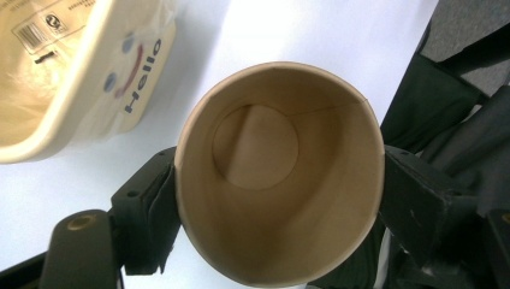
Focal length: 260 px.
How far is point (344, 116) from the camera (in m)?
0.088
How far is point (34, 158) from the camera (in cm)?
13.0
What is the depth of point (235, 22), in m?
0.272
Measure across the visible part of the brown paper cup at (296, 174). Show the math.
Actual span ~ 6.1 cm
Opposite edges: (176, 174), (383, 174)
Apparent span = 383 - 176 = 207 px
